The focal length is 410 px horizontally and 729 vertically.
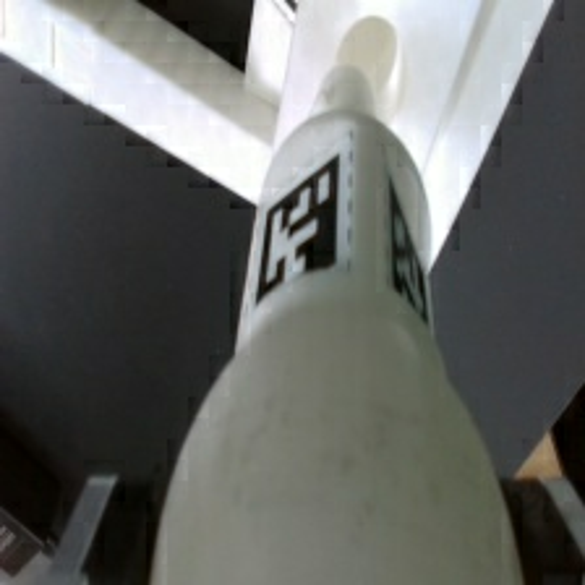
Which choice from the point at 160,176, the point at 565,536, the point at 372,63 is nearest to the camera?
the point at 565,536

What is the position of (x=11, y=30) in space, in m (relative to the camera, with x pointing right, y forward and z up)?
(-0.121, 0.175, 0.062)

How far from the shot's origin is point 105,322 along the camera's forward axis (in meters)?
0.28

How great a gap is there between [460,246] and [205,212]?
152mm

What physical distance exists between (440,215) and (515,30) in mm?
55

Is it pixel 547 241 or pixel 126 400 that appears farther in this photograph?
pixel 126 400

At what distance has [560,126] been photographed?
8.49 inches

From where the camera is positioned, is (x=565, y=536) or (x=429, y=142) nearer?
(x=565, y=536)

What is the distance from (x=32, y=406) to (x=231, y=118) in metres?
0.23

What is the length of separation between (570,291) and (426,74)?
170mm

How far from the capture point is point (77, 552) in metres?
0.08

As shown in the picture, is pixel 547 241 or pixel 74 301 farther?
pixel 74 301

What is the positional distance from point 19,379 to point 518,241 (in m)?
0.34

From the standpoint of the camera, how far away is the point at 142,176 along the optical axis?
23.4cm

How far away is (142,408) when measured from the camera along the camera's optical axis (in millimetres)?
308

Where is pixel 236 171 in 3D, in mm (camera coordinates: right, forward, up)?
(-29, 195, 31)

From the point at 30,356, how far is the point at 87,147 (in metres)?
0.12

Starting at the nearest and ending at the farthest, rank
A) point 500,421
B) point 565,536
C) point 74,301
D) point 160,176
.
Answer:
point 565,536
point 160,176
point 74,301
point 500,421

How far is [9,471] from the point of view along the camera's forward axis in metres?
0.32

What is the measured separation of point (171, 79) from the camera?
7.19 inches

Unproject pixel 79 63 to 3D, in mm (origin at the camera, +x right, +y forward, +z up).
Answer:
(-94, 180, 55)

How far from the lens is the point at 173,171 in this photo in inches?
9.15

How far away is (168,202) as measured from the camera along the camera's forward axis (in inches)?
9.46
